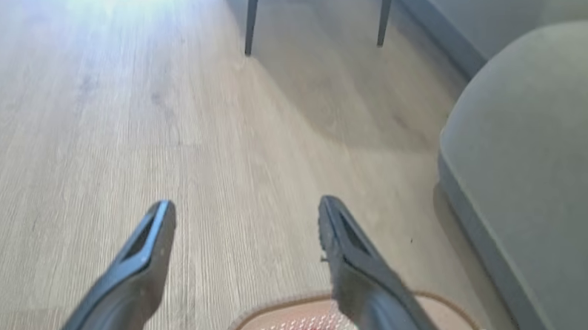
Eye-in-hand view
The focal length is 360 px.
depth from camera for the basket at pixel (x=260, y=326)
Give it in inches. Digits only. 15.9
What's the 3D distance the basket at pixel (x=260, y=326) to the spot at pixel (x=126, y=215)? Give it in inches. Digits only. 13.3
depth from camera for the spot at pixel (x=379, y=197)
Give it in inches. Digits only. 27.8
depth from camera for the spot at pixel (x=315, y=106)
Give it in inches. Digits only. 33.7
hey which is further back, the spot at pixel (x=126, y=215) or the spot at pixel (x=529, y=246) spot at pixel (x=126, y=215)
